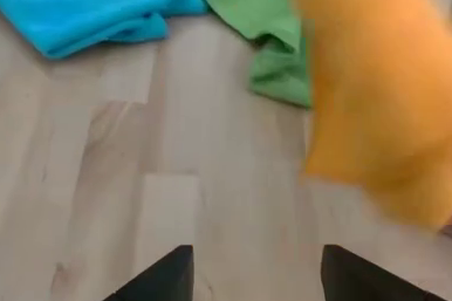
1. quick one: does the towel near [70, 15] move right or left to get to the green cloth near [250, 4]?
Right.
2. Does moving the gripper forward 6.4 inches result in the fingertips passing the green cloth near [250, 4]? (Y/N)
N.
